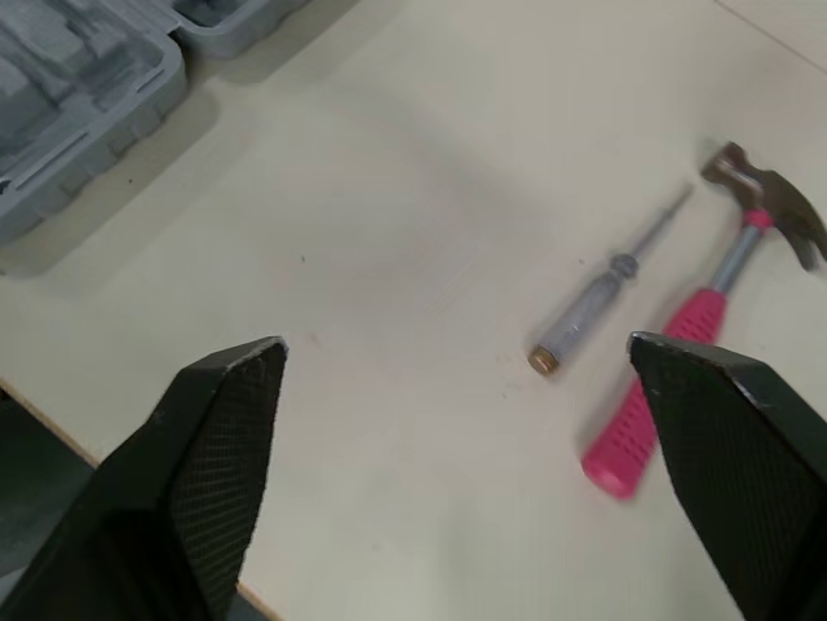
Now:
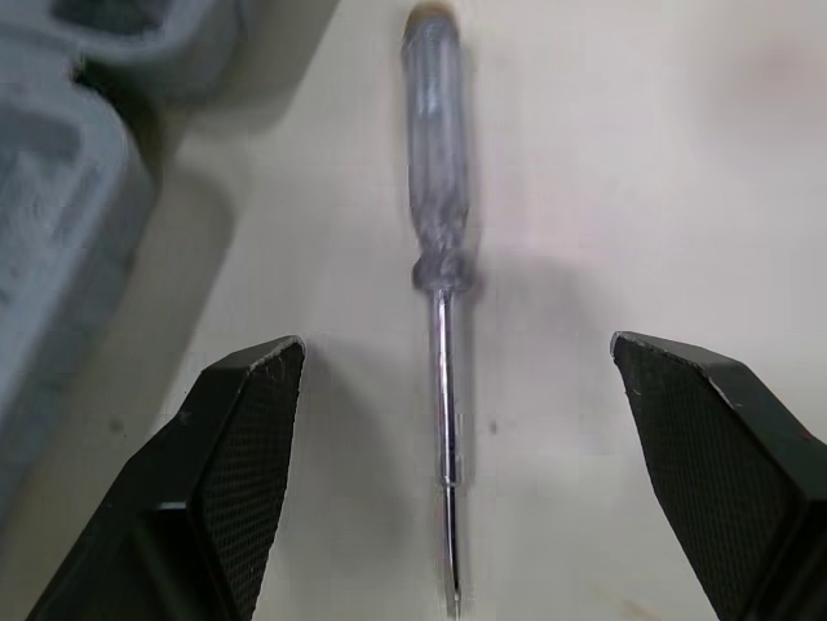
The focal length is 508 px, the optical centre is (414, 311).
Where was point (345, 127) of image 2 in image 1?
[284, 95]
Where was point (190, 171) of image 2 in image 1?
[206, 91]
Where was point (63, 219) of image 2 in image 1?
[142, 86]
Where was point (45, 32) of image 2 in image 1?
[167, 13]
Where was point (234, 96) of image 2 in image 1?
[240, 65]
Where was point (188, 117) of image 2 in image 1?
[216, 67]
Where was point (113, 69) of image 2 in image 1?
[188, 35]
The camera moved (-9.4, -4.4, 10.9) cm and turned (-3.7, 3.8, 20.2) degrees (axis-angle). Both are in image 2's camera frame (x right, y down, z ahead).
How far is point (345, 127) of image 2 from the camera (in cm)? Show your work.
In image 1: (284, 95)
Lens distortion: small
With the camera's turn undone = (284, 95) rotated by (3.7, -3.8, -20.2) degrees = (167, 118)
Disparity in x = 167 - 345 = -178 px
Pixels from centre = 167 - 414 = -247 px
Depth = (focal length · move right - pixels from centre · move ahead) / disparity = (508 · (-9.4) - (-247) · 10.9) / (-178) = (-4775.2 - (-2692.3)) / (-178) = -2082.9 / (-178) = 11.7 cm
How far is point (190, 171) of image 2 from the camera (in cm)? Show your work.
In image 1: (206, 91)
Lens distortion: small
With the camera's turn undone = (206, 91) rotated by (3.7, -3.8, -20.2) degrees = (86, 141)
Disparity in x = 86 - 190 = -104 px
Pixels from centre = 86 - 414 = -328 px
Depth = (focal length · move right - pixels from centre · move ahead) / disparity = (508 · (-9.4) - (-328) · 10.9) / (-104) = (-4775.2 - (-3575.2)) / (-104) = -1200 / (-104) = 11.5 cm
